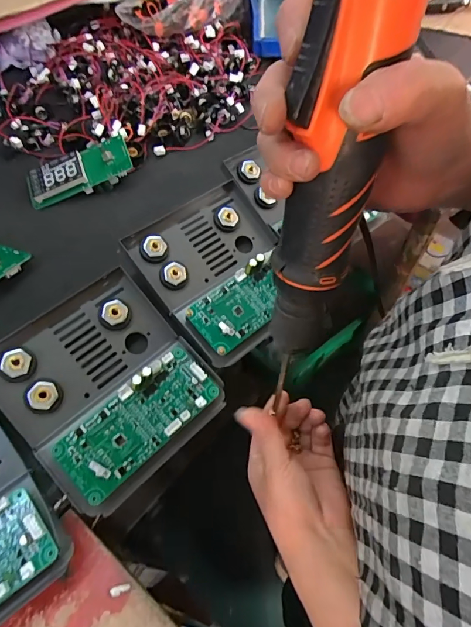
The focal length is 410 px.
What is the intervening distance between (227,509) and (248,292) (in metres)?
0.777

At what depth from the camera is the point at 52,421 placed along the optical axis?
35.1 cm

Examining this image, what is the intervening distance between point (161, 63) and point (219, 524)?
0.978 m

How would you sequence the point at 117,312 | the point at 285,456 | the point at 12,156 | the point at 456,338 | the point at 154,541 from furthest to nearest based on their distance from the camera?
the point at 154,541
the point at 12,156
the point at 117,312
the point at 285,456
the point at 456,338

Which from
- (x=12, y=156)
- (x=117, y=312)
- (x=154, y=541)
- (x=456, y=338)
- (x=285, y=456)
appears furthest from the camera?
(x=154, y=541)

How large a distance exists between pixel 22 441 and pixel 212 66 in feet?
2.037

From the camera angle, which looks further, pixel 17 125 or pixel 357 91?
pixel 17 125

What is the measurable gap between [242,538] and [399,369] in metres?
0.922

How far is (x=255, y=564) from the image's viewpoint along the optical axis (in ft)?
3.111

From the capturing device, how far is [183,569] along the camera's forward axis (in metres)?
0.902

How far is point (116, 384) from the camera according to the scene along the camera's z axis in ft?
1.249

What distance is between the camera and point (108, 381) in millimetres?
379

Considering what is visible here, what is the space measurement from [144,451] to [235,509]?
774mm

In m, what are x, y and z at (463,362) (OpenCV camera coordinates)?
(0.093, 0.020, 0.165)

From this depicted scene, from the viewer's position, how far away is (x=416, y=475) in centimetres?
15.6

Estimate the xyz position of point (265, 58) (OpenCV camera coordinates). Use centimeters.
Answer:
(5.3, -45.2, 71.8)

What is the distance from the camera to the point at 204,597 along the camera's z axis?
0.882 meters

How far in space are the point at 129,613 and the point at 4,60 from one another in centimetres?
85.2

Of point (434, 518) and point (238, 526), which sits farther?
point (238, 526)

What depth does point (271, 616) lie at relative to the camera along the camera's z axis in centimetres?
91.3

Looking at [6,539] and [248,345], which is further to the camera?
[248,345]

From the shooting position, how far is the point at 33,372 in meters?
0.355

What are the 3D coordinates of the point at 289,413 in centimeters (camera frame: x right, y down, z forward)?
(4.3, 8.1, 32.6)
